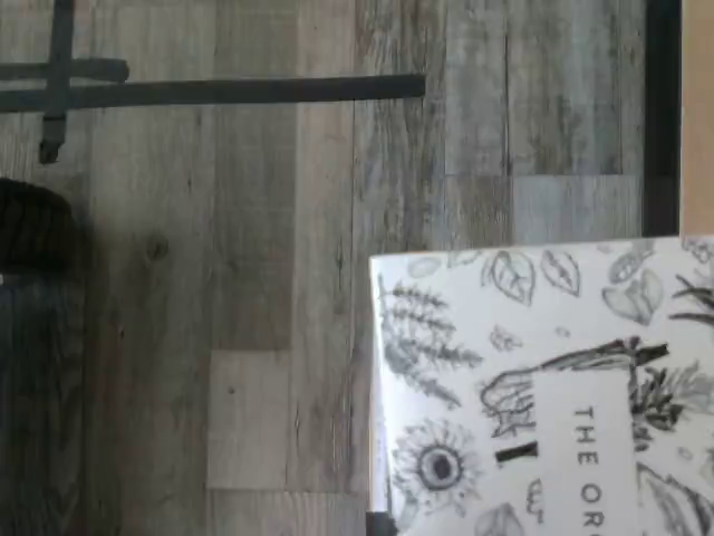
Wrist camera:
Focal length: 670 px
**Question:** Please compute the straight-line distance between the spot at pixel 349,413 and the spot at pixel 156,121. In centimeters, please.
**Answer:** The distance is about 28.0 centimeters.

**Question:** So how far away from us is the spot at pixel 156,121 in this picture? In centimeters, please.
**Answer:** The depth is 54.4 centimeters.

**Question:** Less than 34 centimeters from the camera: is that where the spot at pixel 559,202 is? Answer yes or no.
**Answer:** No

